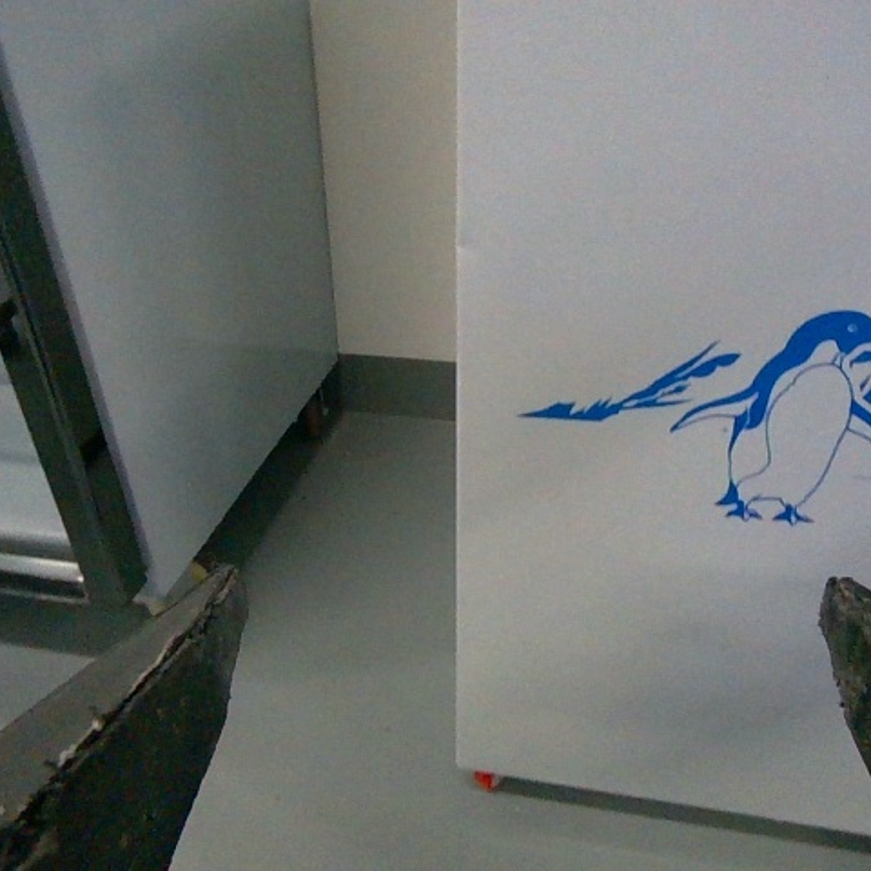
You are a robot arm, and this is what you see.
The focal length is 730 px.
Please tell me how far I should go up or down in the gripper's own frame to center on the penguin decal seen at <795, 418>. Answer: Move 94mm down.
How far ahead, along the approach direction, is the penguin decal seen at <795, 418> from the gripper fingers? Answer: 232mm forward.
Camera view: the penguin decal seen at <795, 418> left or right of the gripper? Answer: Right, judging by the image.
